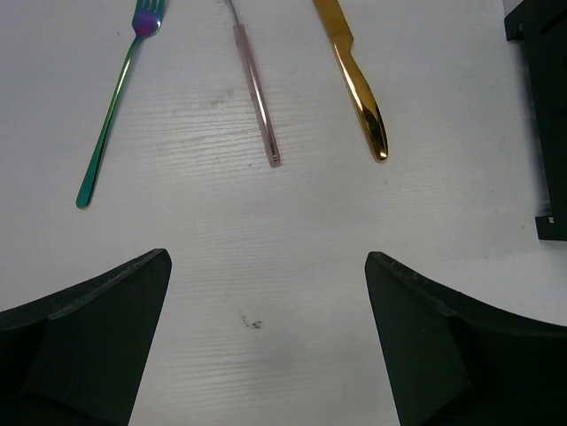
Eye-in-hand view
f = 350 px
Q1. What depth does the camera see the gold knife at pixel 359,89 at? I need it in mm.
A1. 282 millimeters

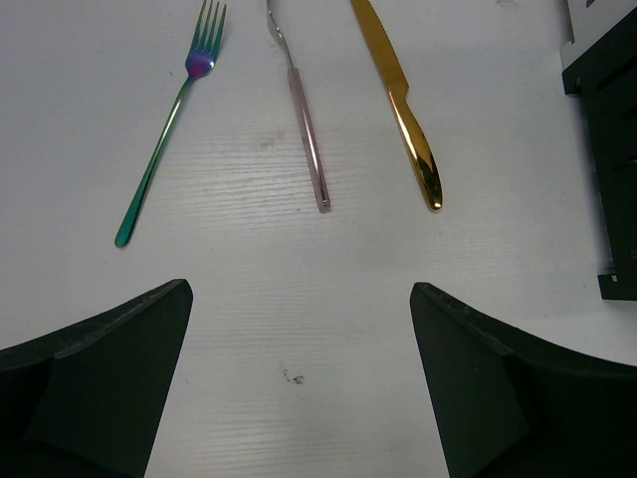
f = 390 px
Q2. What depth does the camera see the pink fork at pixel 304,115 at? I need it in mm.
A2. 311 millimeters

